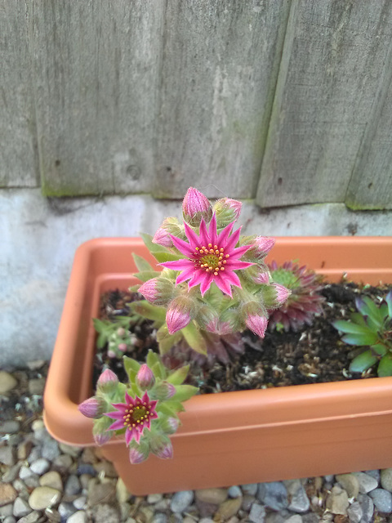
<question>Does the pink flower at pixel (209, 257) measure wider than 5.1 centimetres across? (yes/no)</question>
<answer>no</answer>
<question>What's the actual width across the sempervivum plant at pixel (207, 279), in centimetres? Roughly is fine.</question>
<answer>5 centimetres</answer>
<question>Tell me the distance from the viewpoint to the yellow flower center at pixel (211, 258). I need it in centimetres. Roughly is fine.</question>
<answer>20 centimetres</answer>
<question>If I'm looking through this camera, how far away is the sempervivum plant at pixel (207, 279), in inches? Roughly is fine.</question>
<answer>8 inches</answer>
